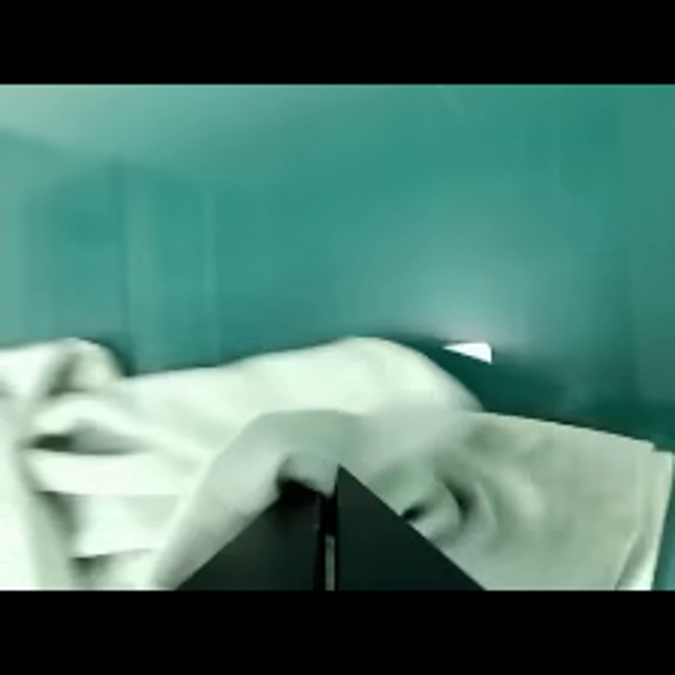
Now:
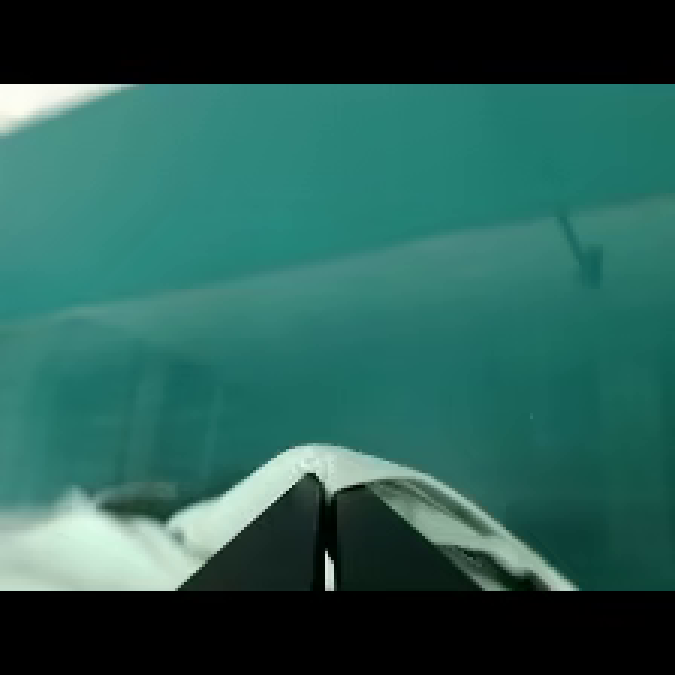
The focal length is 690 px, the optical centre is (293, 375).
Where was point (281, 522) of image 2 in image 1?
on the gripper
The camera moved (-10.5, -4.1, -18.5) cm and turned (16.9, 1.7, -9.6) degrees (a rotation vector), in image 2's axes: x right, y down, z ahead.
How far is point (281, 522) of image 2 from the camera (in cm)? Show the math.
Match in image 1: it moves with the camera, so can't triangulate
Depth by eye: about 15.5 cm
